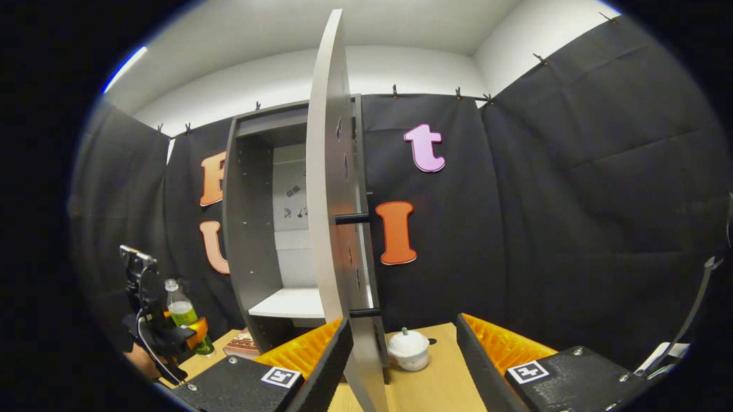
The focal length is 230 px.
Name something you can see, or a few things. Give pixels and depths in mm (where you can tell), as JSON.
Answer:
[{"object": "black handle", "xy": [354, 218], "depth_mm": 199}, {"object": "bottle", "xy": [183, 313]}, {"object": "white lidded pot", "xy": [409, 348], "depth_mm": 515}, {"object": "door", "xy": [331, 239], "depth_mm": 167}]

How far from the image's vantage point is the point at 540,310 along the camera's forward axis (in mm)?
699

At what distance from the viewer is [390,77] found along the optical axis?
1.207 m

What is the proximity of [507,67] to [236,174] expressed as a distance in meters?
1.563

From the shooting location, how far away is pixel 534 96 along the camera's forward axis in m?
0.731

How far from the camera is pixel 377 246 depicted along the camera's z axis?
0.888m

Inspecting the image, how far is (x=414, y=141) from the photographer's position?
95.6cm

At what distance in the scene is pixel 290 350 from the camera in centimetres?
9.1

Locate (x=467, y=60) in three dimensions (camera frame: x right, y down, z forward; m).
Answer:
(0.713, -1.304, 1.269)

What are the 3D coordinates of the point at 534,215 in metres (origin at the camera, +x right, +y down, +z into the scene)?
(0.739, 0.038, 0.798)

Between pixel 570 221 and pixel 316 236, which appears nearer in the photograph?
pixel 316 236

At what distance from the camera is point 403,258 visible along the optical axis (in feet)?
2.903

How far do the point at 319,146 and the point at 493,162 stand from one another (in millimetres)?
1064

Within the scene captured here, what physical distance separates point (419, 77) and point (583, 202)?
4.049 feet

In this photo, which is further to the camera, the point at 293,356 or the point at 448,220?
the point at 448,220

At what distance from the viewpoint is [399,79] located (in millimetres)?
1204

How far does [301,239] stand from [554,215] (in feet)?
3.399
